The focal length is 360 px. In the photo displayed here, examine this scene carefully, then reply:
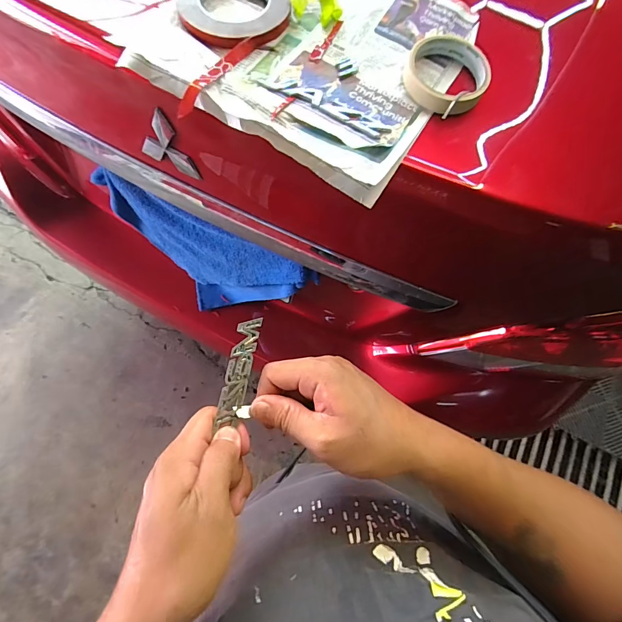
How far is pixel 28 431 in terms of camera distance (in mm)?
1293

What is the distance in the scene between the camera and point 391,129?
0.374 m

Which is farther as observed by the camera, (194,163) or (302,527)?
(194,163)

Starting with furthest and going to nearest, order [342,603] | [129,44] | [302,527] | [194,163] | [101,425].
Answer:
[101,425] > [194,163] > [129,44] > [302,527] > [342,603]

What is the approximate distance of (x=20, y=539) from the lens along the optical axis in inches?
45.98

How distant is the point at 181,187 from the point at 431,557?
20.56 inches

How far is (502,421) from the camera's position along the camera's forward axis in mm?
1128

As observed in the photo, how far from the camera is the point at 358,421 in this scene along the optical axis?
248 mm

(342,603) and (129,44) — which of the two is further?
(129,44)

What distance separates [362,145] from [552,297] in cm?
49.2

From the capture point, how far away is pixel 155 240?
2.397 ft

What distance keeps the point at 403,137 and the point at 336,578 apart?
15.25 inches

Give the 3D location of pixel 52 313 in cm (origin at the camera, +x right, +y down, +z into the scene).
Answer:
(-102.0, 1.1, 143.0)

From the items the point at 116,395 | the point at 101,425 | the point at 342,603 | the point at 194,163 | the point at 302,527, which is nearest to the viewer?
the point at 342,603

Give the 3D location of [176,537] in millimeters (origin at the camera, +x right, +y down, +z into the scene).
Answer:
(-76, 128, 205)

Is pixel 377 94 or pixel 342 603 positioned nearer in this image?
pixel 342 603

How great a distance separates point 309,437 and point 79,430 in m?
1.359

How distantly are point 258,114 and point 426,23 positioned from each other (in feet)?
0.811

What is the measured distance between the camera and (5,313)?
1424mm

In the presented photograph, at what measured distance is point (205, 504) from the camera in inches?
8.50

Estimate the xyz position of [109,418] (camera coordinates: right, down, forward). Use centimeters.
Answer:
(-69.9, 37.1, 125.4)

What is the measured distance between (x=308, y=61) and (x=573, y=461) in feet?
5.534

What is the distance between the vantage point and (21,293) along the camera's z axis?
1.454 metres
